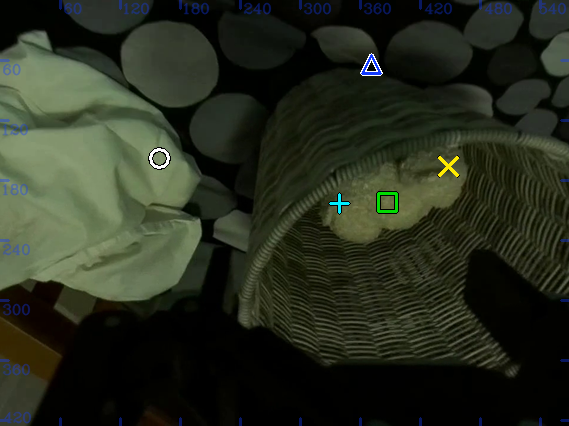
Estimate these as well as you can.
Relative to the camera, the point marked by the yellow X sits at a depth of 45 cm.
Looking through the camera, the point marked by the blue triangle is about 48 cm away.
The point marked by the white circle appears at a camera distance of 47 cm.
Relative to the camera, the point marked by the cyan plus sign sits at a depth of 48 cm.
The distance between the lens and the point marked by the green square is 48 cm.
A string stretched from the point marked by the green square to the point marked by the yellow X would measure 7 cm.
